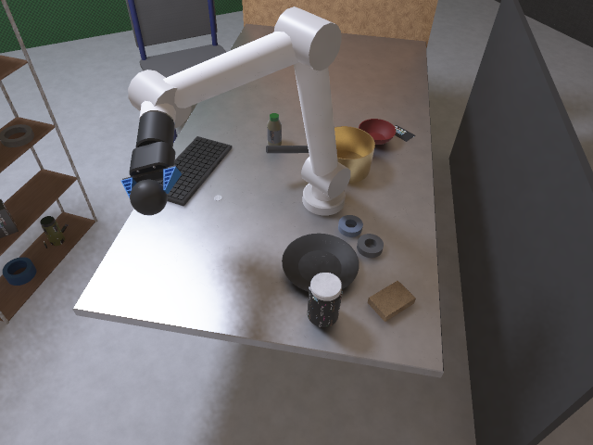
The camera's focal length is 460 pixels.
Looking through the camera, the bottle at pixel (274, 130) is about 1.47 meters away.
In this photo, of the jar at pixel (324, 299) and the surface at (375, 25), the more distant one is the surface at (375, 25).
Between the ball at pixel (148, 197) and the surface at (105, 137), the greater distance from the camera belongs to the surface at (105, 137).
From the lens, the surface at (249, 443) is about 1.48 meters away.
